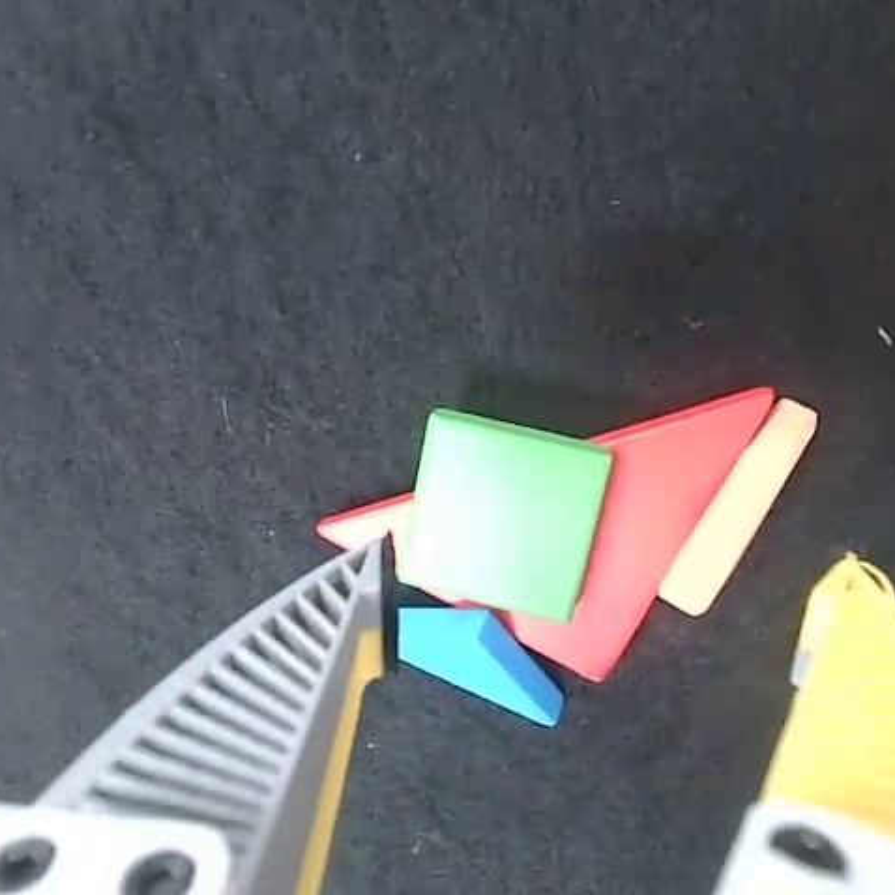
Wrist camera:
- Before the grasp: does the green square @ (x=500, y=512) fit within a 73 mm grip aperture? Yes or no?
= Yes
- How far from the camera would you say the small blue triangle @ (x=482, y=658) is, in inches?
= 6.7
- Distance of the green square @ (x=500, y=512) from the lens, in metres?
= 0.158
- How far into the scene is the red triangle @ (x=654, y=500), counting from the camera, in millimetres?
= 162
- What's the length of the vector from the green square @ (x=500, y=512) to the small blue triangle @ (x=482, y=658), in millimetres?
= 32
